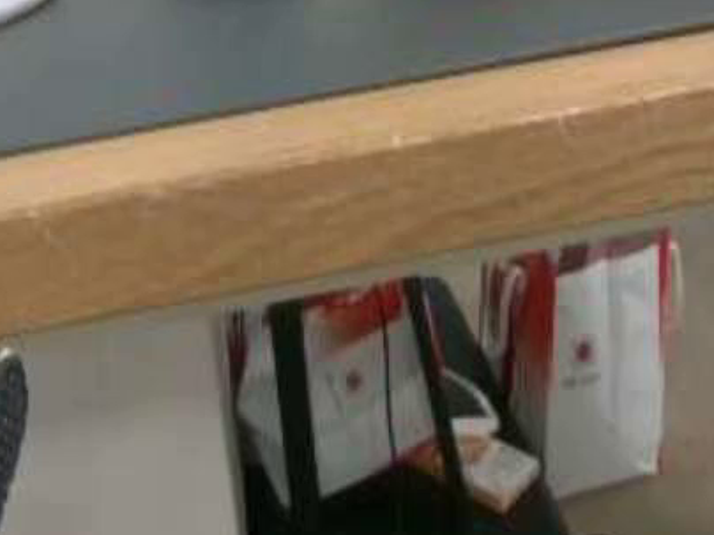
From where this photo was taken, how far away is the surface at 469,422? Round it.
4 feet.
Estimate the camera's range to the surface at 462,336. Round it.
5 feet.
Out of the surface at 280,345 and the surface at 691,334, which one is the farther away?
The surface at 691,334.
Next, the distance between the surface at 370,255 and the surface at 469,422. Round it.
4 feet.
Estimate the camera's range to the surface at 428,474. Round it.
4 feet.
Check: the surface at 220,147 nearer than 0.4 feet to camera? Yes or no?
No.
Tell me how far it is between the surface at 462,336 and the surface at 428,474. Round it.
1 foot.
